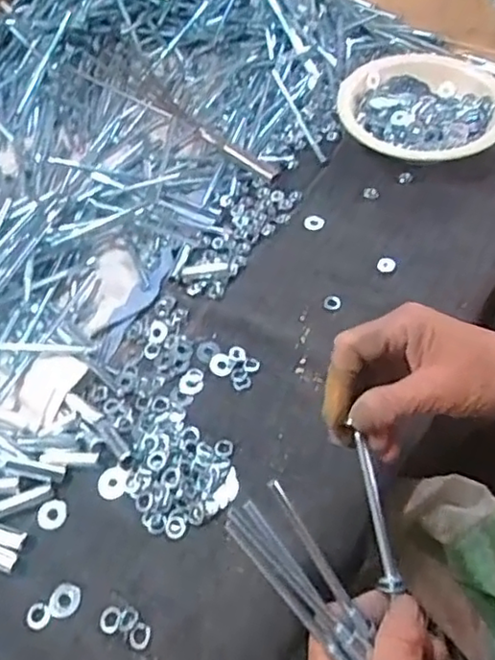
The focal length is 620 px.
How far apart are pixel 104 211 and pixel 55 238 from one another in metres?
0.058

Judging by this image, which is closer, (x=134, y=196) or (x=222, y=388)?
(x=222, y=388)

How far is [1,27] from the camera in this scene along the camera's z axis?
755 mm

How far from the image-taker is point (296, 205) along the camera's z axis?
614 millimetres

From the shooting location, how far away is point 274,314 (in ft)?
1.773

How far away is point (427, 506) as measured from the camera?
0.495m

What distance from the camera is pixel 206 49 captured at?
30.79 inches

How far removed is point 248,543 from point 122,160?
46.5cm

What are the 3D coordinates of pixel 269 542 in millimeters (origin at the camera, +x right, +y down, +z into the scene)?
(12, 114, 357)

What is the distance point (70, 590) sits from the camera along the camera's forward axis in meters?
0.419

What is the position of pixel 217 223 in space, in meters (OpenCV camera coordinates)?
(-0.030, -0.105, 0.599)

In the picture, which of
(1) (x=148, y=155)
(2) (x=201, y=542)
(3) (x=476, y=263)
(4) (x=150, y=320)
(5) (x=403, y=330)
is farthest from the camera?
(1) (x=148, y=155)

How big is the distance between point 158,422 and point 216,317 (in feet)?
0.360

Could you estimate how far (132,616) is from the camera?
0.405m

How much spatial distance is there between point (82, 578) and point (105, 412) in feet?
0.384

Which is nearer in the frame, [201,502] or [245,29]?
[201,502]

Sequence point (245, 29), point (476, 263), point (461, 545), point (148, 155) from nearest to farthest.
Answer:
1. point (461, 545)
2. point (476, 263)
3. point (148, 155)
4. point (245, 29)

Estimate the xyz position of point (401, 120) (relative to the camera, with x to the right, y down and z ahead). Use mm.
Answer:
(163, -222, 640)

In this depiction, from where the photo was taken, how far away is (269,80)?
71.6 cm

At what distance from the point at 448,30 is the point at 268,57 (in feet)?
0.851

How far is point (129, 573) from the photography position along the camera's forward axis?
0.421m
